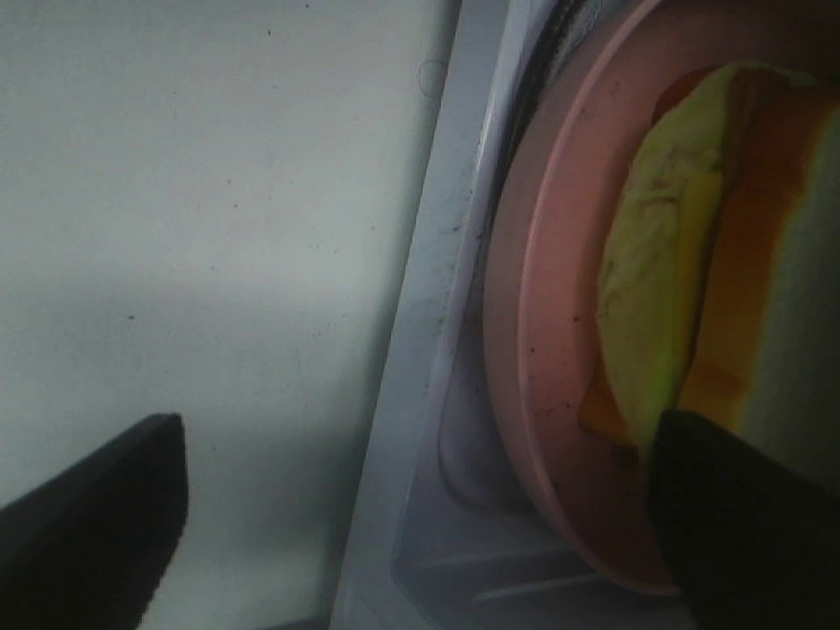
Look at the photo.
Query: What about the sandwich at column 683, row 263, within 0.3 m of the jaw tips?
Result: Yes
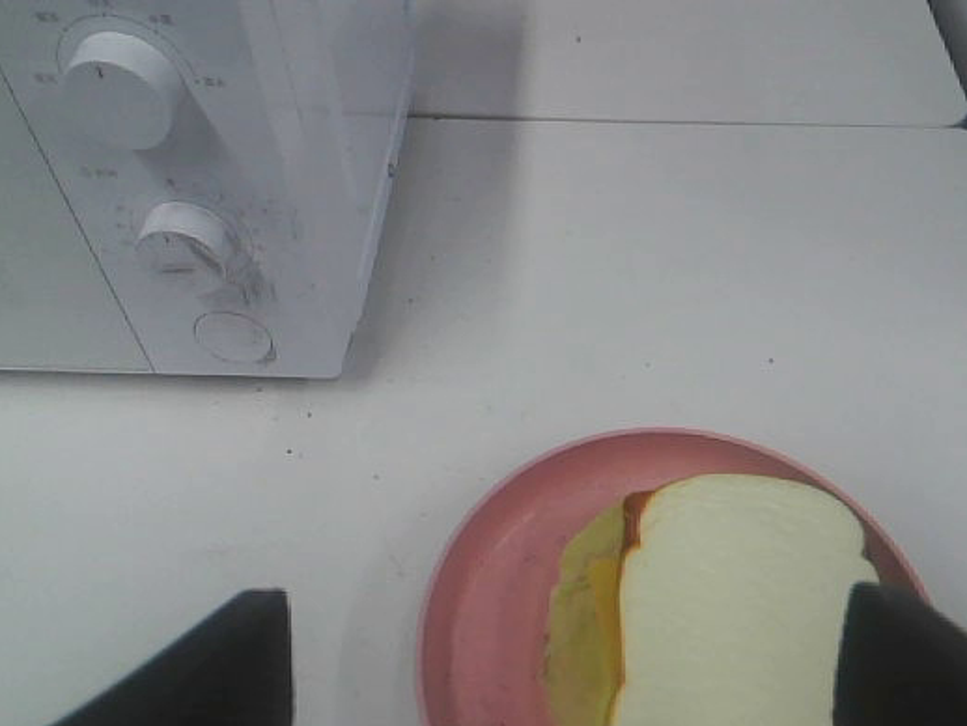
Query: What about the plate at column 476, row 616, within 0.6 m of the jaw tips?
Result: Yes
